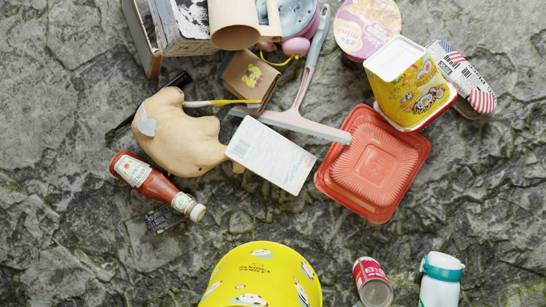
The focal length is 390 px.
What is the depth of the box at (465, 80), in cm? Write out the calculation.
Opposite edges: (429, 41), (486, 114)
Real size parallel to the image plane ≈ 16.2 cm
Size in pixels = √((486 − 429)² + (114 − 41)²) = 93 px
Distance from the camera = focal length × real size ÷ size in pixels = 390 × 16.2 ÷ 93 = 67.9 cm
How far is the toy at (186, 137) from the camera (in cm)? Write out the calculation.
Opposite edges: (146, 99), (227, 160)
Real size parallel to the image plane ≈ 19.3 cm
Size in pixels = √((227 − 146)² + (160 − 99)²) = 101 px
Distance from the camera = focal length × real size ÷ size in pixels = 390 × 19.3 ÷ 101 = 74.5 cm
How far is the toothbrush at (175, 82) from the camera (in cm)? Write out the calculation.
Opposite edges: (105, 138), (189, 74)
Real size parallel to the image plane ≈ 21.0 cm
Size in pixels = √((189 − 105)² + (138 − 74)²) = 106 px
Distance from the camera = focal length × real size ÷ size in pixels = 390 × 21.0 ÷ 106 = 77.3 cm
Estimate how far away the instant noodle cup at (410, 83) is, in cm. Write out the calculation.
Opposite edges: (377, 50), (434, 119)
Real size parallel to the image plane ≈ 14.5 cm
Size in pixels = √((434 − 377)² + (119 − 50)²) = 89 px
Distance from the camera = focal length × real size ÷ size in pixels = 390 × 14.5 ÷ 89 = 63.5 cm
